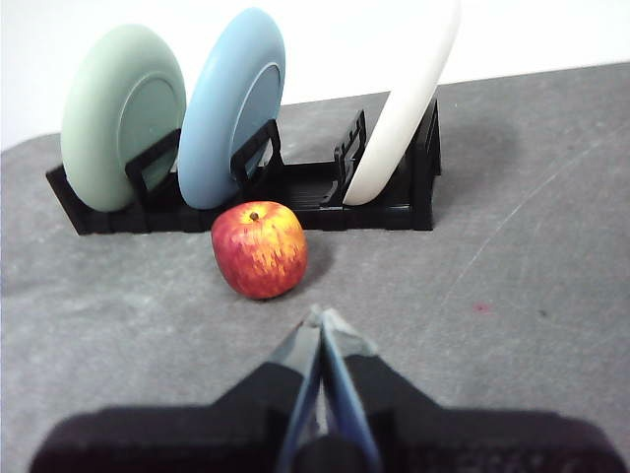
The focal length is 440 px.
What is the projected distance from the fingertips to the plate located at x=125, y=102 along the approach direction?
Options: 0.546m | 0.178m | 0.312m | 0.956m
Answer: 0.312m
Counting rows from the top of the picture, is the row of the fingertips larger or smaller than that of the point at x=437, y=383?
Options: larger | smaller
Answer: smaller
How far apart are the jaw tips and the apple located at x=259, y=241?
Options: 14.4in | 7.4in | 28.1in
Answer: 7.4in
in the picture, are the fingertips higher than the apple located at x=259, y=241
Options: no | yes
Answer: no
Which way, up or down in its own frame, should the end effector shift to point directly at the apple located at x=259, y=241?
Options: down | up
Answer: down
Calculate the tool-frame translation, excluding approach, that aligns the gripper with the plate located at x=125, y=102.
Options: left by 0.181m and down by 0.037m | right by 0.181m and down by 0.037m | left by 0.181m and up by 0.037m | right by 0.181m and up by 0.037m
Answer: left by 0.181m and up by 0.037m
